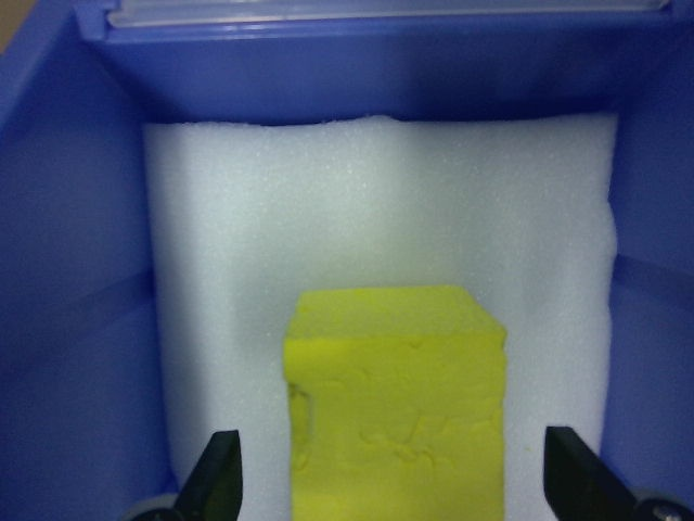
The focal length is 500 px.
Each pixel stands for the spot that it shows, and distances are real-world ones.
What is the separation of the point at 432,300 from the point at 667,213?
0.08 metres

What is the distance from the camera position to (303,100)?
17.3 centimetres

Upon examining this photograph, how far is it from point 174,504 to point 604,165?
174mm

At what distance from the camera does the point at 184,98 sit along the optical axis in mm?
169

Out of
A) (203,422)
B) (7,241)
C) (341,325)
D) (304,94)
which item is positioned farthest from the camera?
(203,422)

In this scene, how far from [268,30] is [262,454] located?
152 millimetres

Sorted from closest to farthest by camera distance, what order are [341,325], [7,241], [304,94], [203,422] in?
[7,241], [341,325], [304,94], [203,422]

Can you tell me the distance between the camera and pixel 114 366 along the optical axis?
0.16m

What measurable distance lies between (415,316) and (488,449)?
0.133ft

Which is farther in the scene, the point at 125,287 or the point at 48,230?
the point at 125,287

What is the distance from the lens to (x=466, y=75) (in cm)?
16.2

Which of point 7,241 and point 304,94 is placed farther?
point 304,94

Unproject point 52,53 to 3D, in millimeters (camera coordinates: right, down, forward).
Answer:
(-78, -54, 131)

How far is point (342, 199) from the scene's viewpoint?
7.29 inches

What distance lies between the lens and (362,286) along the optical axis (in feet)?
0.62

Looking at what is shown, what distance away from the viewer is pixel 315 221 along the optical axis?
0.611ft

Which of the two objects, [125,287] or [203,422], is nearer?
[125,287]

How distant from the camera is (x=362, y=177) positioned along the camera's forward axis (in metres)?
0.18

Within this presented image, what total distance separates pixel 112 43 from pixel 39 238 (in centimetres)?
5.8

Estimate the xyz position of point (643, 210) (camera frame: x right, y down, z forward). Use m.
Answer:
(0.098, -0.017, 0.168)

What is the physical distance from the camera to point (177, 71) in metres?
0.15

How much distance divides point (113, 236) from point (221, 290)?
0.04m

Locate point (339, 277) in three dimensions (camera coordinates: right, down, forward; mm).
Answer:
(-4, 6, 189)
